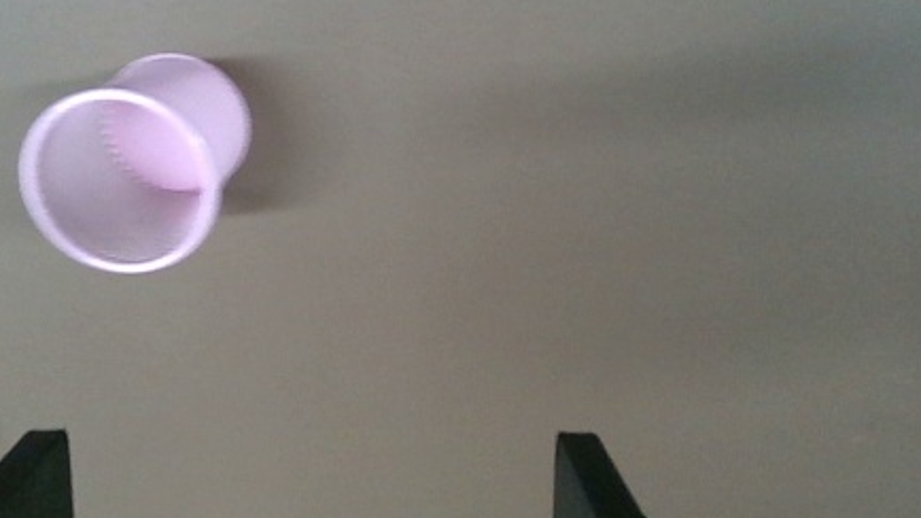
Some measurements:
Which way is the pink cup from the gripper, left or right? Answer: Left
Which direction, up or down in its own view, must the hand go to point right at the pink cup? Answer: Up
